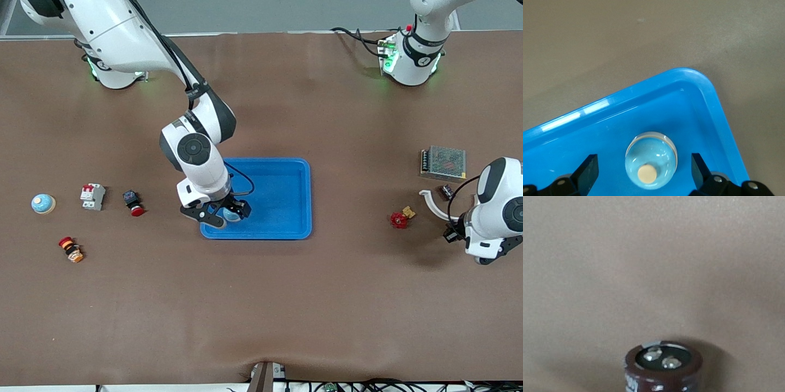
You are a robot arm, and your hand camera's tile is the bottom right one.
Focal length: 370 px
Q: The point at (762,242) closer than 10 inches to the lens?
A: yes
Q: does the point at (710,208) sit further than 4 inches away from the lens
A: yes
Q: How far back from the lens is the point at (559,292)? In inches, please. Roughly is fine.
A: 7 inches
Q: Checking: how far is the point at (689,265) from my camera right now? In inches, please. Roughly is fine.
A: 6 inches
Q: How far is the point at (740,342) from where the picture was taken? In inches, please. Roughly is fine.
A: 6 inches
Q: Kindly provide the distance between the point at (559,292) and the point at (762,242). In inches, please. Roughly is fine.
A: 4 inches
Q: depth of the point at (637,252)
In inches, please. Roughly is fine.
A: 6 inches
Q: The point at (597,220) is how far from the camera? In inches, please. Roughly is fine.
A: 6 inches
